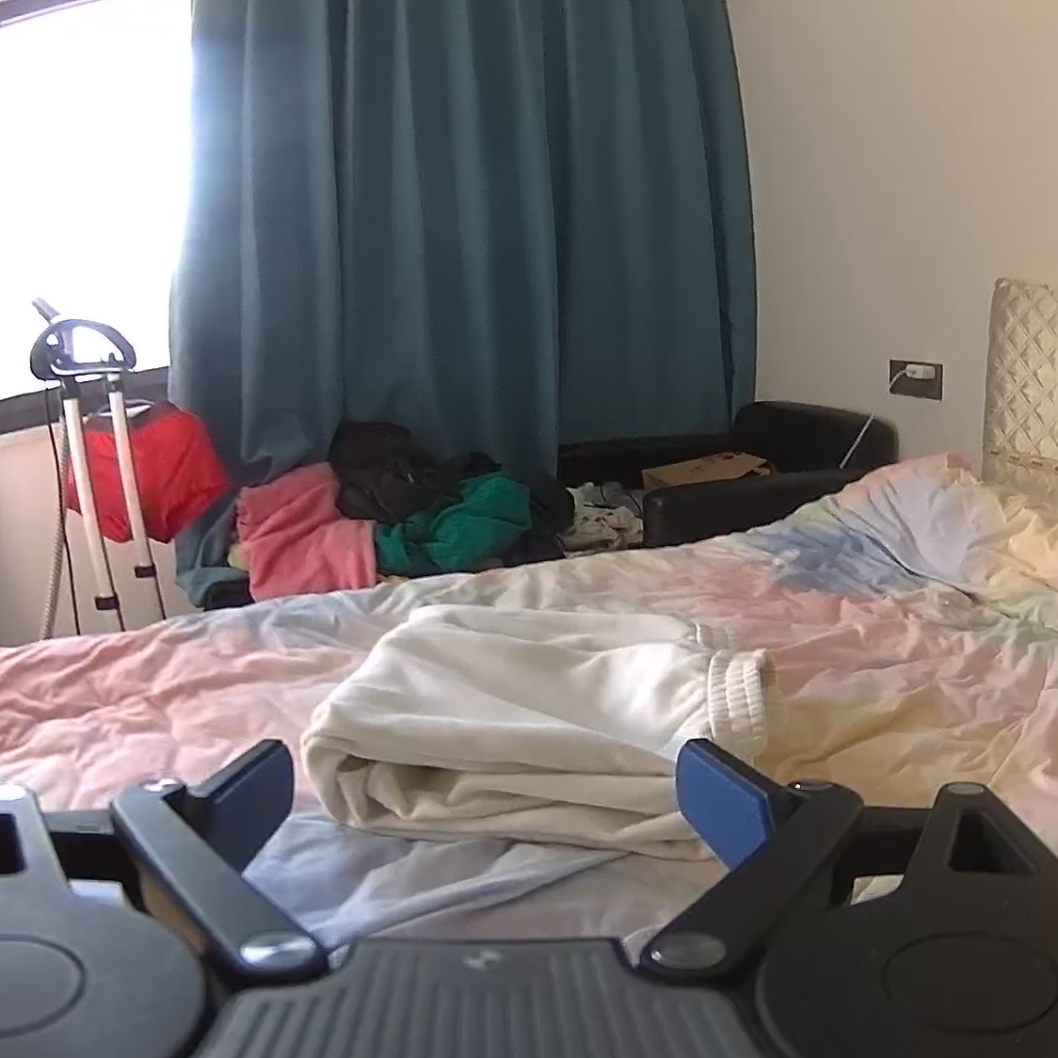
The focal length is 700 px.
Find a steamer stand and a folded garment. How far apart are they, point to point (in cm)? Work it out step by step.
Steamer stand: at (130, 473), depth: about 129.6 cm
Folded garment: at (522, 713), depth: about 47.7 cm
Difference across the image: about 82.3 cm
Depth difference = 129.6 - 47.7 = 81.9 cm
Distance = sqrt(difference across the image^2 + depth difference^2) = sqrt(82.3^2 + 81.9^2) = 116.1 cm
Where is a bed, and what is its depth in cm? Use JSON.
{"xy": [945, 658], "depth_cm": 60.2}
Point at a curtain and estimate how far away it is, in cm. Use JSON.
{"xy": [456, 234], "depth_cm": 161.9}
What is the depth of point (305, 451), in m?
1.621
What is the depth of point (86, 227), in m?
1.494
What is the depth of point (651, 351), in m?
1.840
